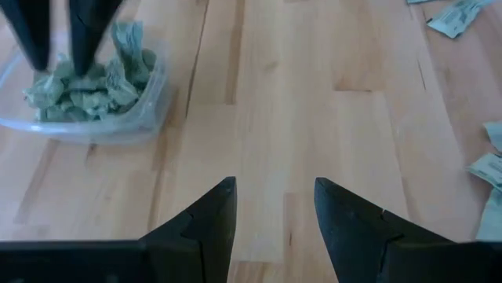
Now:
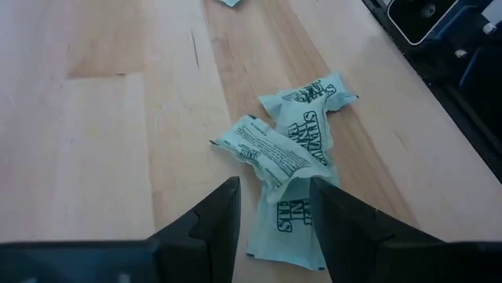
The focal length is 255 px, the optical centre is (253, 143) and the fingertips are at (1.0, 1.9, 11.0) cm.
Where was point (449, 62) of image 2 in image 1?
out of view
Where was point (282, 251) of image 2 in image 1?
out of view
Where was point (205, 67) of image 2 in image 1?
[431, 92]
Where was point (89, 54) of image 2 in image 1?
[345, 72]
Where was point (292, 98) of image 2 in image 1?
out of view
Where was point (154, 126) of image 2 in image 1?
[398, 137]
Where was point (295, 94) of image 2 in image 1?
out of view
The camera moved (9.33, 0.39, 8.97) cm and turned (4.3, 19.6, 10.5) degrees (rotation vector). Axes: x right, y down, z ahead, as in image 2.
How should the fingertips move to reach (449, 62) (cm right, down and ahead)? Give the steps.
Match in image 1: out of view, so can't triangulate
Depth ≈ 17.5 cm
Right of the camera ≈ 13.7 cm
Down from the camera ≈ -5.7 cm
Offset = (right, down, depth) − fingertips = (13.7, -5.7, 17.5) − (1.0, 1.9, 11.0) = (12.7, -7.6, 6.5) cm
Between the fingers? no
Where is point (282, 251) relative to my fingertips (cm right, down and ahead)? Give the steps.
Match in image 1: out of view, so can't triangulate
Depth ≈ 10.7 cm
Right of the camera = (x − centre x) × depth ÷ focal length = (282 − 253) × 10.7 ÷ 255 = 1.2 cm
Down from the camera = (y − centre y) × depth ÷ focal length = (251 − 143) × 10.7 ÷ 255 = 4.5 cm
Offset = (right, down, depth) − fingertips = (1.2, 4.5, 10.7) − (1.0, 1.9, 11.0) = (0.2, 2.6, -0.3) cm
Between the fingers? no
